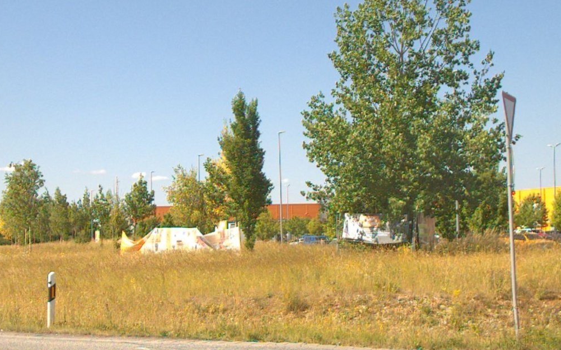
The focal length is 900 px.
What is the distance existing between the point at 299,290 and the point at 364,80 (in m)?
14.4

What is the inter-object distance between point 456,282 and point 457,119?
13.6 metres

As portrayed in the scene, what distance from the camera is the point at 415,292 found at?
17376 mm

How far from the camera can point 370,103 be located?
1295 inches

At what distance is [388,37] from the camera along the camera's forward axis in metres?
31.5

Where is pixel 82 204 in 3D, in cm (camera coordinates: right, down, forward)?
(-1751, 244, 7879)

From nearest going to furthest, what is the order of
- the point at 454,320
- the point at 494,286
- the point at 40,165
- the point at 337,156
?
the point at 454,320
the point at 494,286
the point at 337,156
the point at 40,165

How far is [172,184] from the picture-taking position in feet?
212

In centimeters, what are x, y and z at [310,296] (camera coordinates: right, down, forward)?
(58, 226, 1769)

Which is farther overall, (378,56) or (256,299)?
(378,56)

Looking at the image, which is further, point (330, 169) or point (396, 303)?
point (330, 169)

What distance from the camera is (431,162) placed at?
2955cm

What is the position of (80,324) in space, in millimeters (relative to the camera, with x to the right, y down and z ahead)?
(-3370, 2406, 14988)

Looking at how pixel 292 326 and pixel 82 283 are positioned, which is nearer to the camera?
pixel 292 326

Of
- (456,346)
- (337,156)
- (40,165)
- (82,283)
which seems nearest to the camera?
(456,346)

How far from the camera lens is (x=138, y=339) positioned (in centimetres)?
1347

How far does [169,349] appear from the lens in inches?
482

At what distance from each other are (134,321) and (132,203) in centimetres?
4318

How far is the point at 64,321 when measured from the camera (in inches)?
607

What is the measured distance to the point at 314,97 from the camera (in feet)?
103

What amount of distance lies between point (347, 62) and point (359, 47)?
24.1 inches

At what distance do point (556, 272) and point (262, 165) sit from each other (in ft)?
65.1

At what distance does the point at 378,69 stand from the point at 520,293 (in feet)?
50.7
